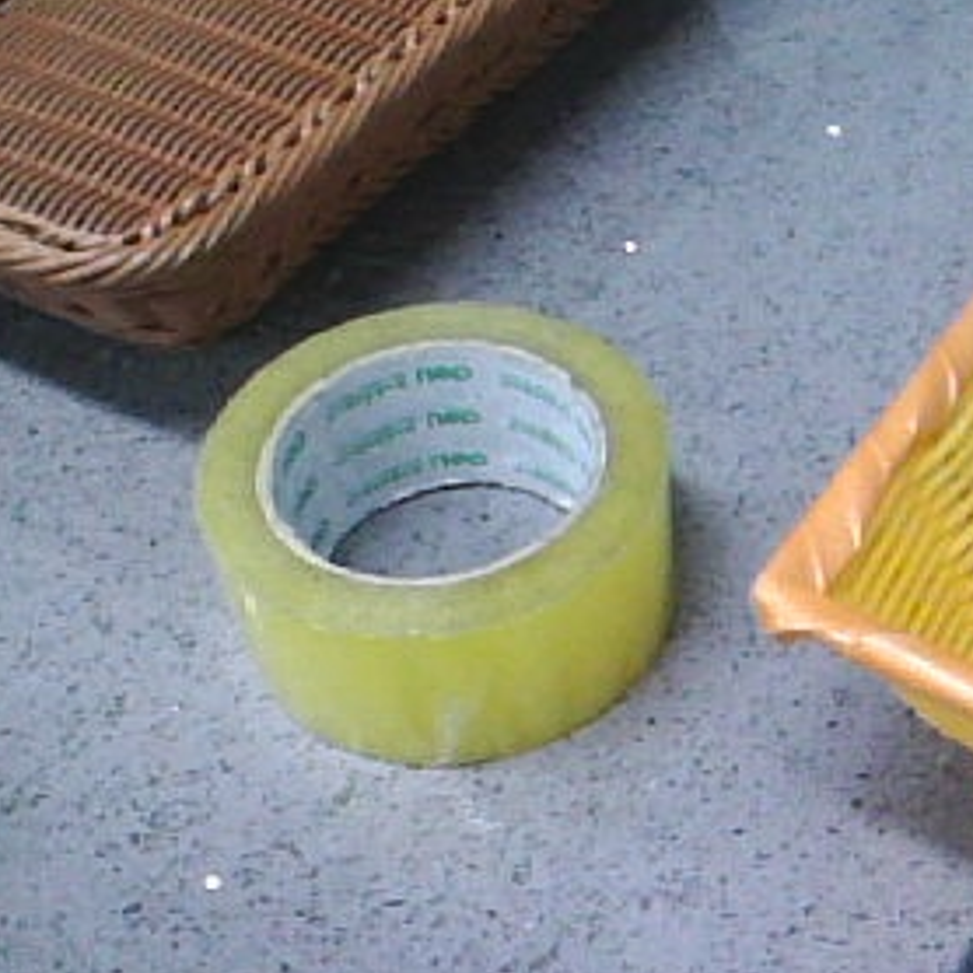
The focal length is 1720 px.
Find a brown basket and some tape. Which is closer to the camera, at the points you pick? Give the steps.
Brown basket: pixel (103, 92), depth ≈ 56.3 cm
Tape: pixel (481, 663), depth ≈ 37.7 cm
Compare the depths: 37.7 < 56.3
Closer to the camera: tape
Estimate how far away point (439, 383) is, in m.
0.43
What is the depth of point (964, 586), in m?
0.38
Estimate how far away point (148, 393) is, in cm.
49.0
